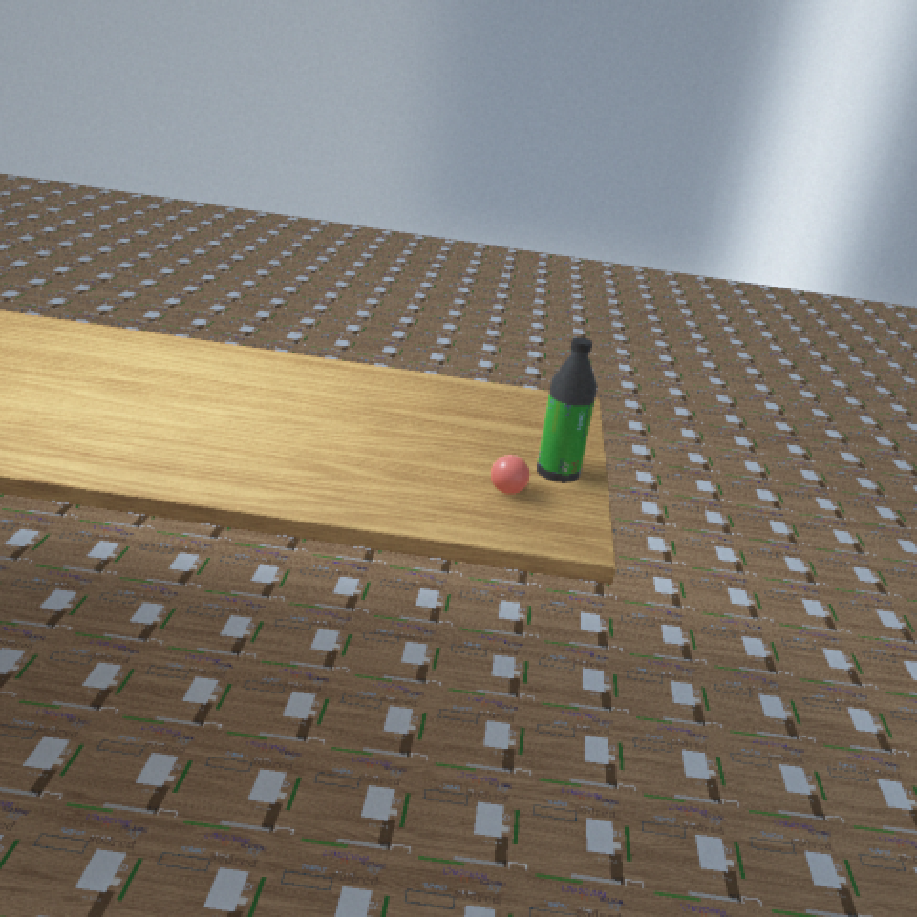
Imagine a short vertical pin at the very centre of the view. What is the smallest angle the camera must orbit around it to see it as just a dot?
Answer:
About 62°
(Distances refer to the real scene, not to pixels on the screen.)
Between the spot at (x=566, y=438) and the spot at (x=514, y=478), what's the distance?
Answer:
About 108 mm
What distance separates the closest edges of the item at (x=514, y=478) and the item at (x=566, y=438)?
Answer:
About 50 mm
